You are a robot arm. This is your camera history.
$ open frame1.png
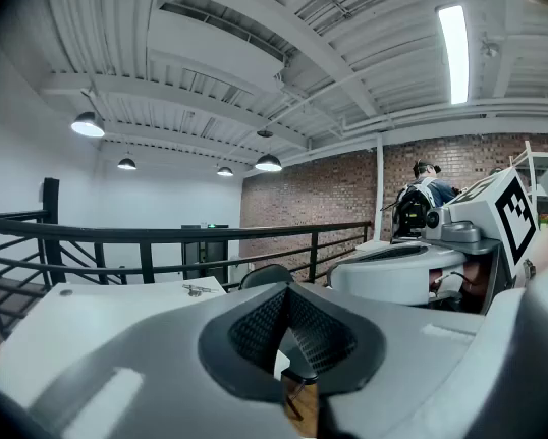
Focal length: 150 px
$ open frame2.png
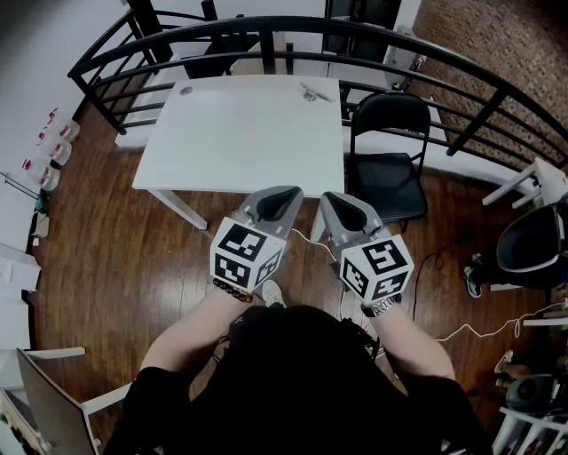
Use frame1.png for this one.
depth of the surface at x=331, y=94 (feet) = 6
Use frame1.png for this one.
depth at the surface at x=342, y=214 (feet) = 10
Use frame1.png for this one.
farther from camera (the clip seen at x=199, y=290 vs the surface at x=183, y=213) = surface at x=183, y=213
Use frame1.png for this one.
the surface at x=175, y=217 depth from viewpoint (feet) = 17
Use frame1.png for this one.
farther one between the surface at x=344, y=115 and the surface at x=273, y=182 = surface at x=273, y=182
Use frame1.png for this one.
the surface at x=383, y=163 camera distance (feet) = 7
